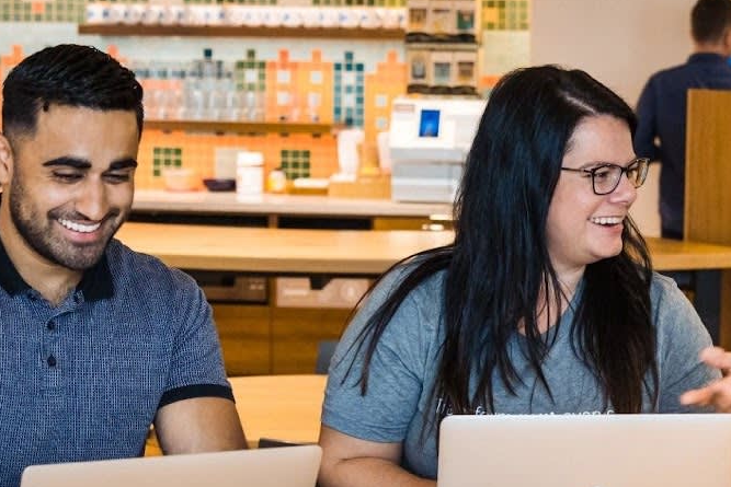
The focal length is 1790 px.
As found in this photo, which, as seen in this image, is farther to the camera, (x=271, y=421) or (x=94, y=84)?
(x=271, y=421)

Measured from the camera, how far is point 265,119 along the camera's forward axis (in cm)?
927

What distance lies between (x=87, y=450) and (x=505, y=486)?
85 cm

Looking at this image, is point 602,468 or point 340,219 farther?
point 340,219

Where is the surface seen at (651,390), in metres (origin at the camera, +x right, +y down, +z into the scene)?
(0.43, 0.22, 2.67)

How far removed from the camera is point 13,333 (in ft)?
8.39

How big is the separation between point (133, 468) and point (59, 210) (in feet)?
2.52

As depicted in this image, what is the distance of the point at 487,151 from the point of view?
262cm

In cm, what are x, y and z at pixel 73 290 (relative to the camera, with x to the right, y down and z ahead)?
(-41, 7, 261)

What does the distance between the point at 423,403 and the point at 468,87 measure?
21.3ft

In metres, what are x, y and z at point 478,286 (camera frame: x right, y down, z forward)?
(0.16, 0.06, 2.60)

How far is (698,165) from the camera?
5.86 metres

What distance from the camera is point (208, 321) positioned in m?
2.71

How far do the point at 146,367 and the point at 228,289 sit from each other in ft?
15.7

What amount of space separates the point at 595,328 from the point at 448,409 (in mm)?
256

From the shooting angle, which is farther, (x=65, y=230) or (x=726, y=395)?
(x=65, y=230)

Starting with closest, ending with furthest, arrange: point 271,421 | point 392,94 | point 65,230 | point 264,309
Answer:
1. point 65,230
2. point 271,421
3. point 264,309
4. point 392,94

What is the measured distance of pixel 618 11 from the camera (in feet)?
27.8

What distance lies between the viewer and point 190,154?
9458 mm

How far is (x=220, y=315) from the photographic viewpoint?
7331 millimetres

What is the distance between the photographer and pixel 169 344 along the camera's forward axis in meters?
2.64

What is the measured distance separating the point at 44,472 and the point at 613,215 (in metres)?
1.06

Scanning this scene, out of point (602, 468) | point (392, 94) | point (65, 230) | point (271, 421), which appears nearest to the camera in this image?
point (602, 468)
